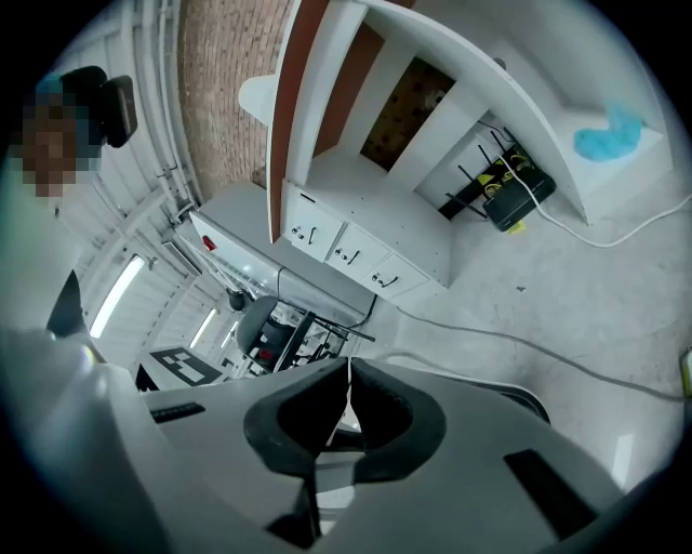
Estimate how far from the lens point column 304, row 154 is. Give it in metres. The depth is 0.389 m.
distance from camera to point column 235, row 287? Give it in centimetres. It's 198.8 cm away.
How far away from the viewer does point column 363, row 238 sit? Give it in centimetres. It's about 55.6 cm away.
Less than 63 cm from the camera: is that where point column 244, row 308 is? No
